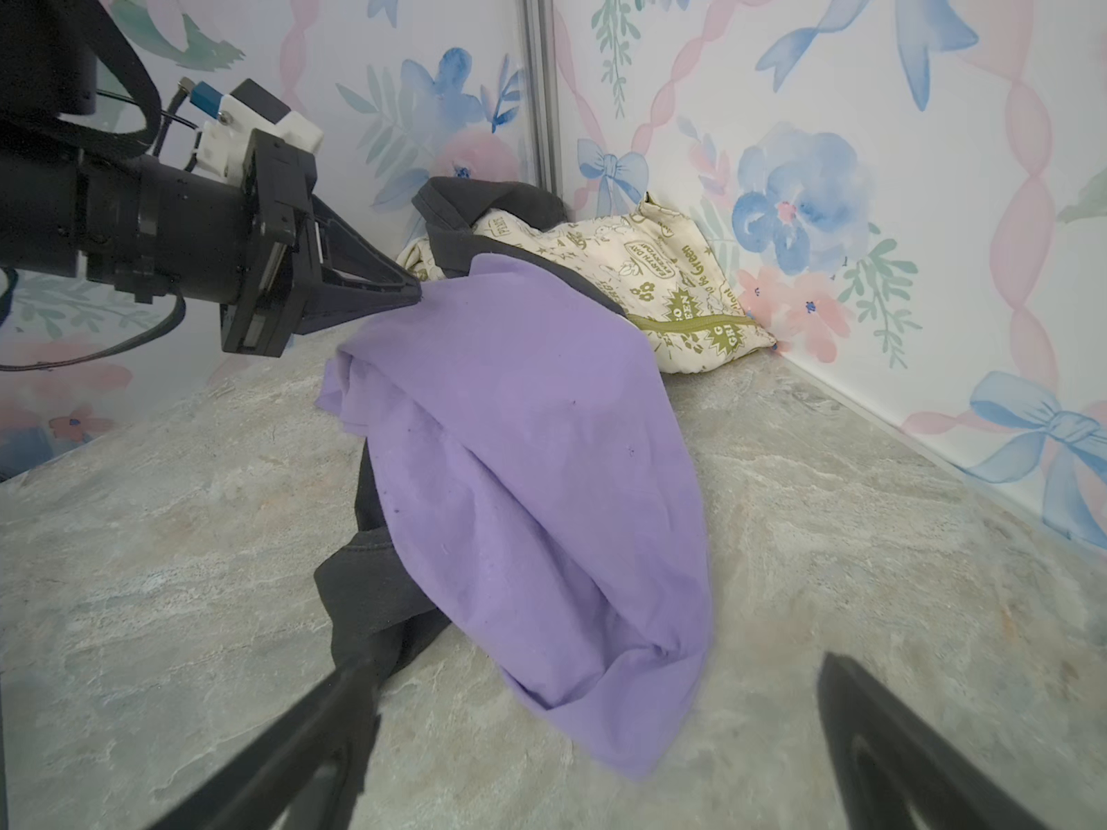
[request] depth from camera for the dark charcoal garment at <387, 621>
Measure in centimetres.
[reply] 28.9 cm.
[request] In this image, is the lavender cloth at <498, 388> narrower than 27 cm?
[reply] Yep.
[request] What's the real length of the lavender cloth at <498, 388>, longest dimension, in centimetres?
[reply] 35.9 cm.
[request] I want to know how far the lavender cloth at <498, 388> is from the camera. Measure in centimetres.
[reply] 32.7 cm.
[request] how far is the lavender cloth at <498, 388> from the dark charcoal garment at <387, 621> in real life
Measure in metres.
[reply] 0.155 m.
